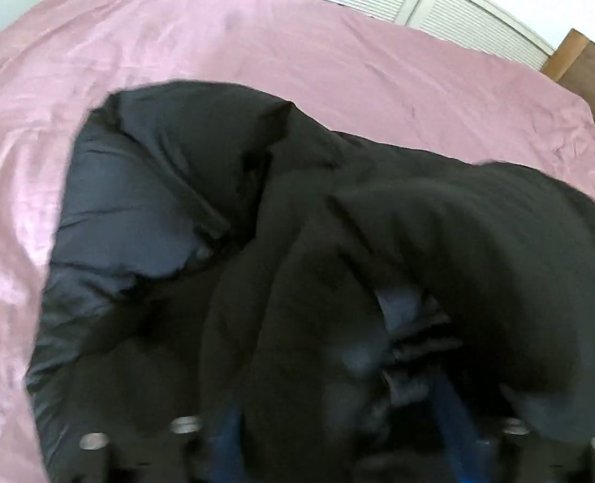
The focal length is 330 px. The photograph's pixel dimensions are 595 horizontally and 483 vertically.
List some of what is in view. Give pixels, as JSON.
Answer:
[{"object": "jacket", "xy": [245, 253]}]

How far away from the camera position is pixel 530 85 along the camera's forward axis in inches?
30.30

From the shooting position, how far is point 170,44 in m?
0.416

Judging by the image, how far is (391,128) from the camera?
1.669 ft

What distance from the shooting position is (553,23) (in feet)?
2.923

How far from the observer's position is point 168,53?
39.8 cm

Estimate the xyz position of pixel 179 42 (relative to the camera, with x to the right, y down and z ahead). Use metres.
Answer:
(-0.195, -0.312, 0.429)

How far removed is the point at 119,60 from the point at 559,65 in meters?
1.588

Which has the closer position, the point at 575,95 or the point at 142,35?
the point at 142,35

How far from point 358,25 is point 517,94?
495 mm

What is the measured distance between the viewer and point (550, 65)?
101.6 cm

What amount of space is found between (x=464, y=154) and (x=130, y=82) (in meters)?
0.525

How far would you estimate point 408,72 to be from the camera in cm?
61.2

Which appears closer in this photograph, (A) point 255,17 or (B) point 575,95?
(A) point 255,17

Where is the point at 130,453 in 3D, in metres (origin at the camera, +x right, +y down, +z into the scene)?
(-0.043, 0.049, 0.061)

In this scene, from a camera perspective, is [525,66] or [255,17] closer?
[255,17]

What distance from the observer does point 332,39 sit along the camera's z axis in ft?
2.059

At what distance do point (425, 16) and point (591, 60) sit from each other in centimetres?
73.2
